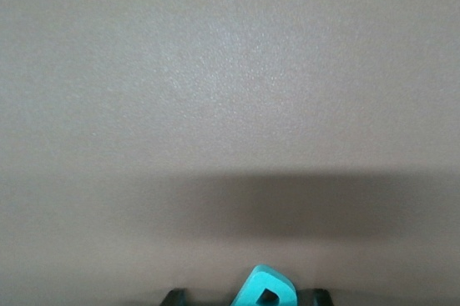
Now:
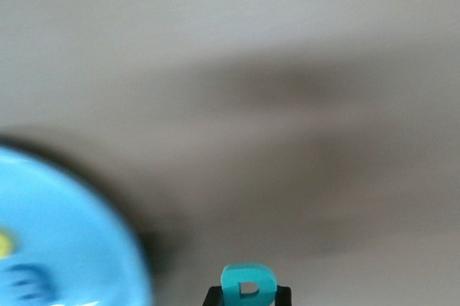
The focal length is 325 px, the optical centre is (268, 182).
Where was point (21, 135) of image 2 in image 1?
out of view
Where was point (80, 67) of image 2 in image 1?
out of view
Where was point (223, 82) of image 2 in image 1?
out of view
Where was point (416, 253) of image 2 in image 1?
out of view
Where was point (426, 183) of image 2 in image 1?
[34, 195]
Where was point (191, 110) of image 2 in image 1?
out of view
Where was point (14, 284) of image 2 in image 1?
out of view
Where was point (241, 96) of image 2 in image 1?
out of view
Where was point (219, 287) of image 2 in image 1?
on the gripper
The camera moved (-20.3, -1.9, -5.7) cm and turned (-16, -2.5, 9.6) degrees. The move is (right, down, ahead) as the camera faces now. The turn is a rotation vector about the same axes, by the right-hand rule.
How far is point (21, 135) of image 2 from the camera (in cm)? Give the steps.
Same point in image 1: out of view, so can't triangulate
Depth by eye ≈ 19.8 cm
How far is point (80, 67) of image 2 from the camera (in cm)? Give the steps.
Same point in image 1: out of view, so can't triangulate
Depth by eye ≈ 18.1 cm
